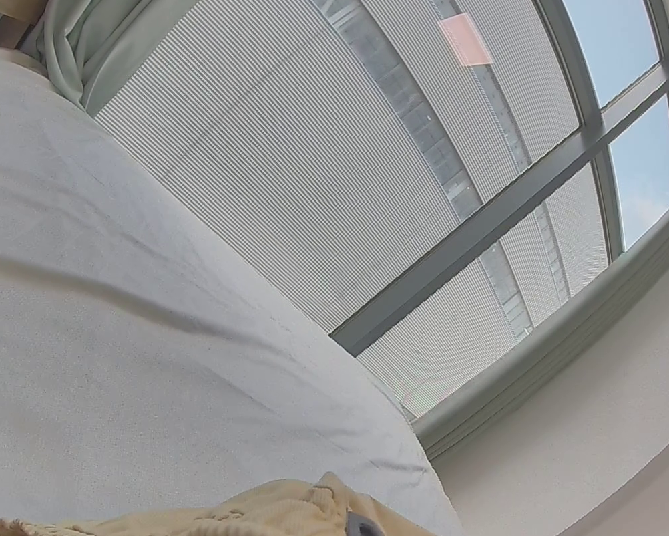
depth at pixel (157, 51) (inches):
36.8
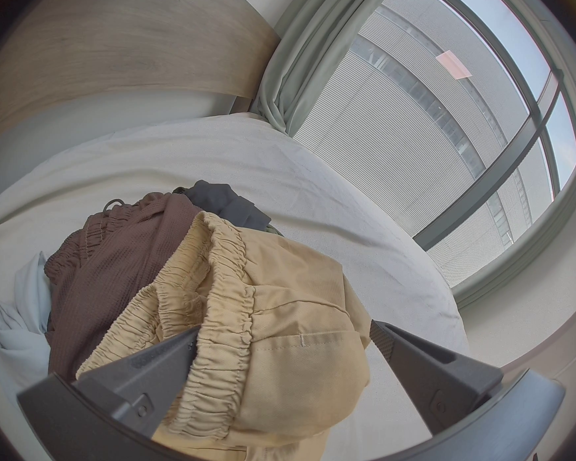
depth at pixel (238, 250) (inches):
5.1
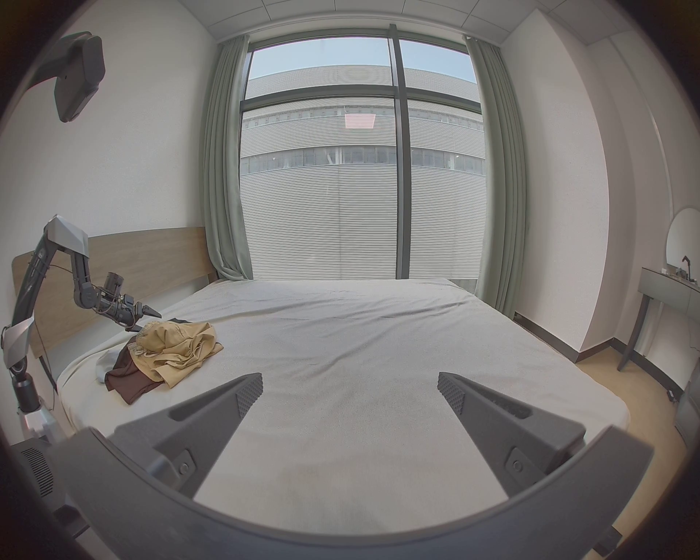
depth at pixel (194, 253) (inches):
47.2
